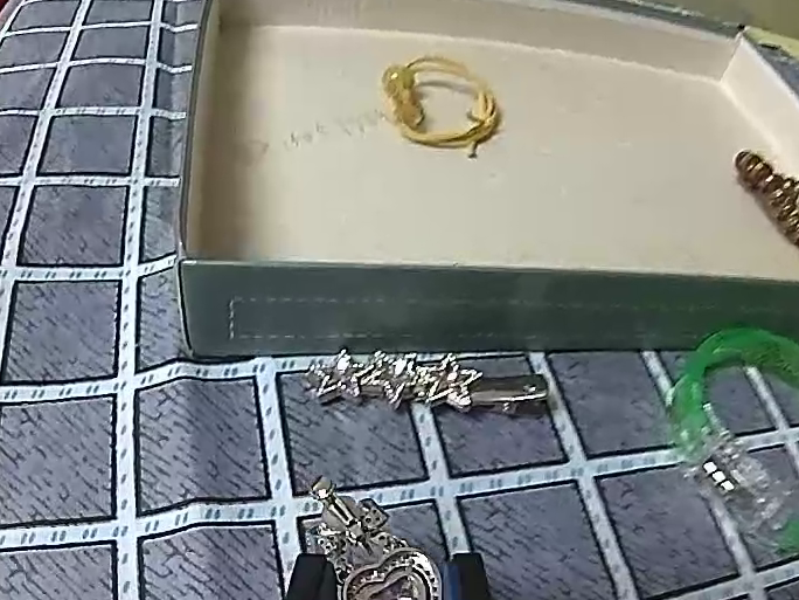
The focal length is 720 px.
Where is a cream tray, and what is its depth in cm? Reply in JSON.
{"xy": [601, 221], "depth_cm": 24.9}
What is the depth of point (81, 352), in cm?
18.7
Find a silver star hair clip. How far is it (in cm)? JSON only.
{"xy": [386, 374], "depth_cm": 19.2}
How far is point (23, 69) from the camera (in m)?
0.260
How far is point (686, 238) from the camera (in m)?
0.254
